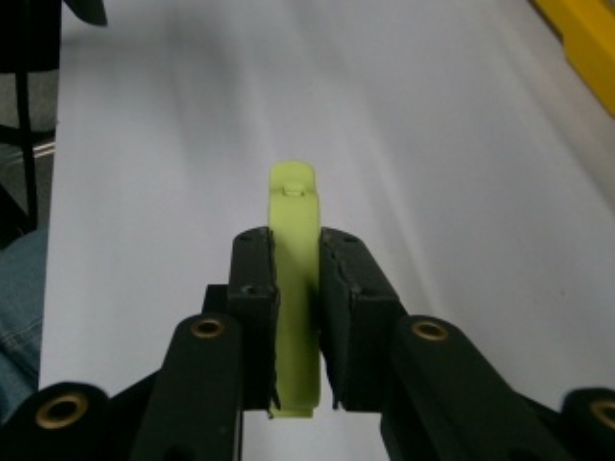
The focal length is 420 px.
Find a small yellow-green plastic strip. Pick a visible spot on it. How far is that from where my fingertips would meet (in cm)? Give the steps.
Where the fingertips would meet: pixel (286, 254), depth ≈ 11.2 cm
Small yellow-green plastic strip: pixel (295, 198), depth ≈ 9.5 cm
Forward = object depth − fingertip depth = 9.5 − 11.2 = -1.7 cm
Right of the fingertips ≈ 0.1 cm
Down from the fingertips ≈ -1.4 cm
Distance = √(forward² + right² + down²) = √((-1.7)² + 0.1² + (-1.4)²) = 2.2 cm
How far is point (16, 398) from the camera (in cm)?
30.1
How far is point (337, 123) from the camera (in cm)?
25.0
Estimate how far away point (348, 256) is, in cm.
8.5
